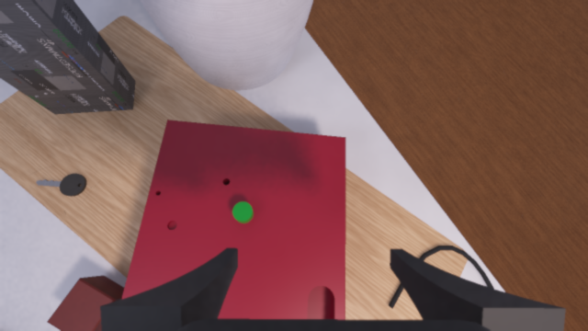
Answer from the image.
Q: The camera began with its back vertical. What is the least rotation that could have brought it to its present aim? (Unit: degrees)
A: 70°.
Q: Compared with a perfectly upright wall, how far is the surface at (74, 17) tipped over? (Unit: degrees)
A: 0°.
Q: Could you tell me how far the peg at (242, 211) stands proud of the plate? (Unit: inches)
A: 0.6 in.
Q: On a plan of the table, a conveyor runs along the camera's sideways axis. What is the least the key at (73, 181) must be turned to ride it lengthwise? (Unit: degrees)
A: 15°.
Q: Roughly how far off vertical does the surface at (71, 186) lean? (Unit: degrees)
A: 90°.
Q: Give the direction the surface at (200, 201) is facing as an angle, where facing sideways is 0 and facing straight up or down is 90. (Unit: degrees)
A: 90°.
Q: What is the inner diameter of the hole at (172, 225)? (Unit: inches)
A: 0.3 in.
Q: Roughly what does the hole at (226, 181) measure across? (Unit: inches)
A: 0.3 in.
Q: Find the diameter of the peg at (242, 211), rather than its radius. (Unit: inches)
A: 0.7 in.
